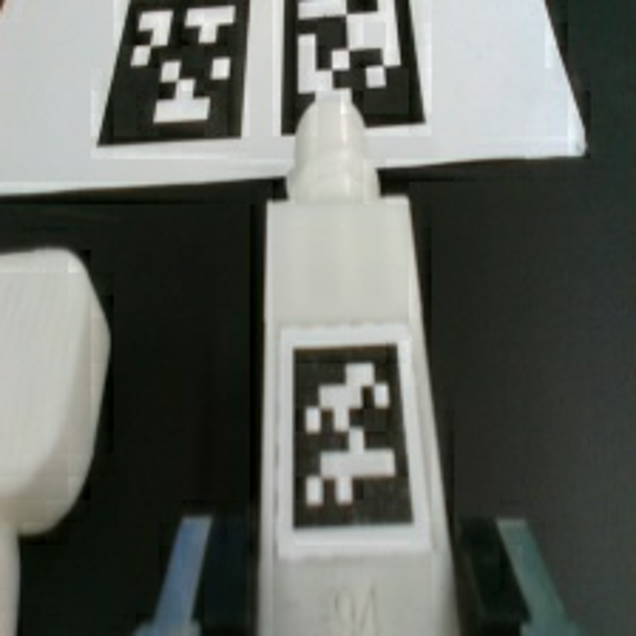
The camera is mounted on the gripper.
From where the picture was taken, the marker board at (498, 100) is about 15.1 cm away.
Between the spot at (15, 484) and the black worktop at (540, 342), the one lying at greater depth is the black worktop at (540, 342).
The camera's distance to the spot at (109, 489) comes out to 10.9 cm.
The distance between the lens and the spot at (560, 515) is 10.3 cm.
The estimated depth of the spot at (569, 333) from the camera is 11.9 cm.
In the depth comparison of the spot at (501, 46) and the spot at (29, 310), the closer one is the spot at (29, 310).
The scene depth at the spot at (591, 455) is 10.7 cm.
